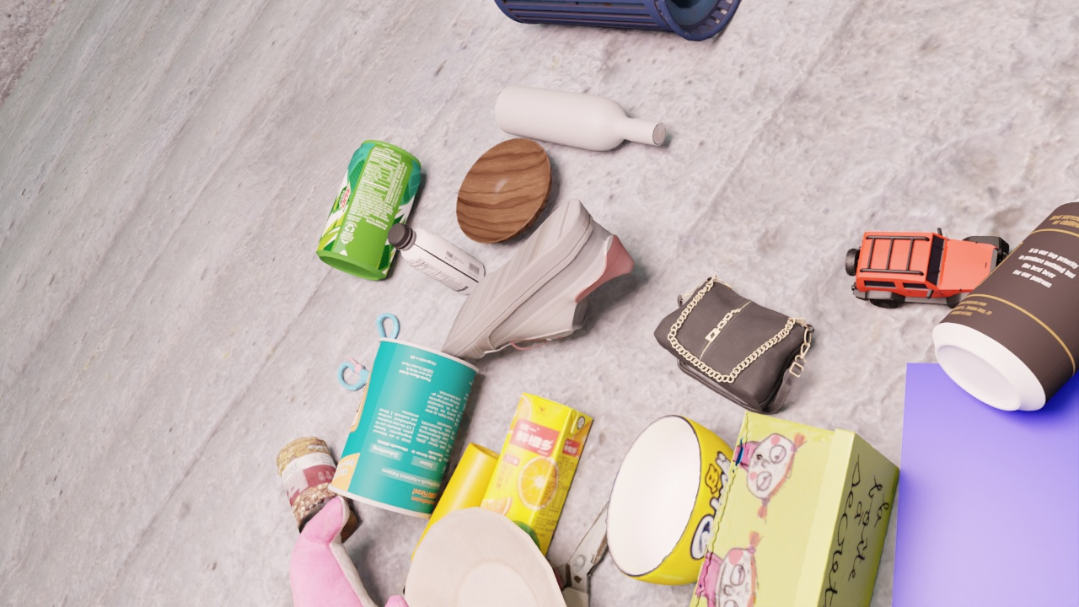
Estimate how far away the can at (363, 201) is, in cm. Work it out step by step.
Opposite edges: (395, 146), (347, 273)
Actual span ≈ 15.6 cm
Apparent span = √((395 − 347)² + (273 − 146)²) = 136 px
Focal length ≈ 770 px
Depth = focal length × actual span / apparent span = 770 × 15.6 / 136 = 88.3 cm
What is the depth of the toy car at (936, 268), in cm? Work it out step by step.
Opposite edges: (845, 256), (1006, 256)
Actual span ≈ 11.2 cm
Apparent span = 1006 − 845 = 161 px
Depth = focal length × actual span / apparent span = 770 × 11.2 / 161 = 53.6 cm
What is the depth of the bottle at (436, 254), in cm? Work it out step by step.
Opposite edges: (389, 229), (478, 282)
Actual span ≈ 10.4 cm
Apparent span = √((478 − 389)² + (282 − 229)²) = 104 px
Depth = focal length × actual span / apparent span = 770 × 10.4 / 104 = 77.0 cm
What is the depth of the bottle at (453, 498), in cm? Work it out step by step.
Opposite edges: (471, 443), (414, 554)
Actual span ≈ 11.2 cm
Apparent span = √((471 − 414)² + (554 − 443)²) = 125 px
Depth = focal length × actual span / apparent span = 770 × 11.2 / 125 = 69.0 cm
